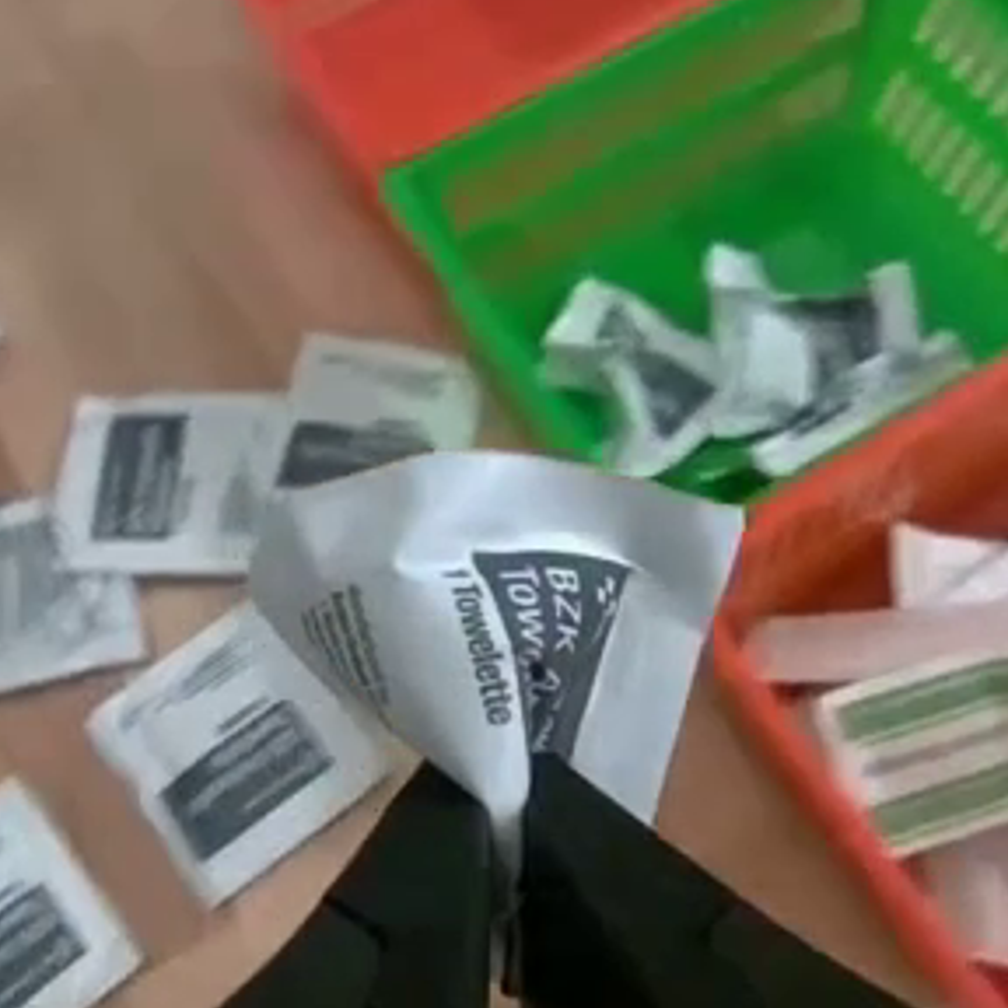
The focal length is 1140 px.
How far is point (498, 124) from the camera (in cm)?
25.3
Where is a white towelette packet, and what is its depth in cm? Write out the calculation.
Location: (491, 586)
Endpoints: (252, 576), (685, 702)
Size in pixels = sqrt((685 - 252)^2 + (702 - 576)^2) = 451 px
True size ≈ 4.6 cm
Depth = focal length * true size / size in pixels = 1140 * 4.6 / 451 = 11.6 cm
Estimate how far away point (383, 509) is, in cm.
10.9
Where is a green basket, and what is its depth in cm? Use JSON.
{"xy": [873, 117], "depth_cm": 29.9}
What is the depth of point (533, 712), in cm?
10.5
